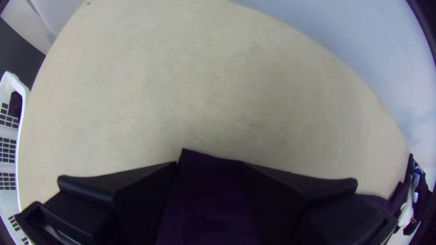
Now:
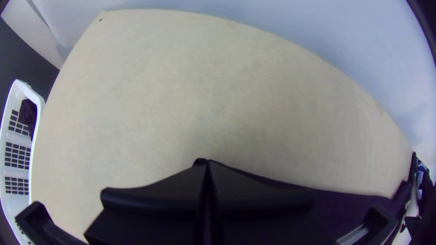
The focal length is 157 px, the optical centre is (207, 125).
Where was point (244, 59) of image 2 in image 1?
[241, 42]
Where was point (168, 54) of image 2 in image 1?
[155, 36]
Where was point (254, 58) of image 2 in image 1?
[252, 42]
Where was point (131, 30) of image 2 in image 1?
[118, 12]
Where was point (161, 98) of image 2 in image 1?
[145, 84]
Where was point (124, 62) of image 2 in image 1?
[107, 46]
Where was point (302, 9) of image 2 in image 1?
out of view
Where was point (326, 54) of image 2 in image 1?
[328, 45]
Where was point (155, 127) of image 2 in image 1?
[136, 117]
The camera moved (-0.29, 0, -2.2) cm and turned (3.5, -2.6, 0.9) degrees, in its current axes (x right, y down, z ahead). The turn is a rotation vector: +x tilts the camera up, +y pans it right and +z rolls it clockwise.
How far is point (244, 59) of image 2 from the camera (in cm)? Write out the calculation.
In image 1: (241, 42)
Lens distortion: too large to triangulate
Estimated depth ≈ 16.8 cm
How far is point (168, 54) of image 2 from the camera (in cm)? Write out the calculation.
In image 1: (155, 36)
Lens distortion: too large to triangulate
Estimated depth ≈ 16.9 cm
